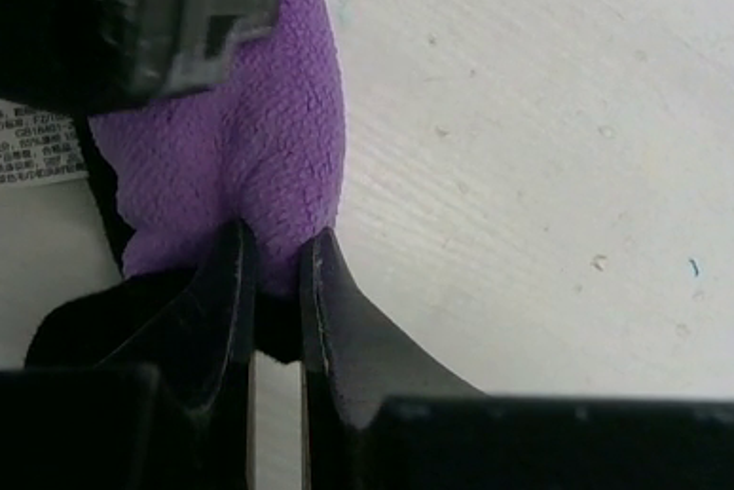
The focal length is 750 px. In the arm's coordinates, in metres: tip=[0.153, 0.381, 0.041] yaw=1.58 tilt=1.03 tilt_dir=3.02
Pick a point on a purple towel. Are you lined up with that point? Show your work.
Purple towel: at (247, 149)
Going straight down, the gripper lands at: (252, 249)
Gap right in the picture ≈ -0.009 m
Gap up in the picture ≈ 0.017 m
Picture right, in the arm's axes = (cos(yaw), sin(yaw)) = (cos(1.58), sin(1.58)) = (-0.009, 1.000)
Picture up, in the arm's axes = (-sin(yaw), cos(yaw)) = (-1.000, -0.009)
Move = gap right × picture right + gap up × picture up = -0.009 × (-0.009, 1.000) + 0.017 × (-1.000, -0.009) = (-0.017, -0.009) m
Target = tip + move = (0.153, 0.381) + (-0.017, -0.009) = (0.136, 0.372) m
Length of the move = √((-0.017)² + (-0.009)²) = 0.019 m
Lined up (within 0.02 m)? 0.019 < 0.02, so yes
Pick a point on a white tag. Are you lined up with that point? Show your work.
White tag: at (29, 145)
Going straight down, the gripper lands at: (252, 249)
Gap right in the picture ≈ -0.052 m
Gap up in the picture ≈ 0.022 m
Picture right, in the arm's axes = (cos(yaw), sin(yaw)) = (cos(1.58), sin(1.58)) = (-0.009, 1.000)
Picture up, in the arm's axes = (-sin(yaw), cos(yaw)) = (-1.000, -0.009)
Move = gap right × picture right + gap up × picture up = -0.052 × (-0.009, 1.000) + 0.022 × (-1.000, -0.009) = (-0.022, -0.052) m
Target = tip + move = (0.153, 0.381) + (-0.022, -0.052) = (0.131, 0.329) m
Length of the move = √((-0.022)² + (-0.052)²) = 0.056 m
Lined up (within 0.02 m)? 0.056 ≥ 0.02, so no
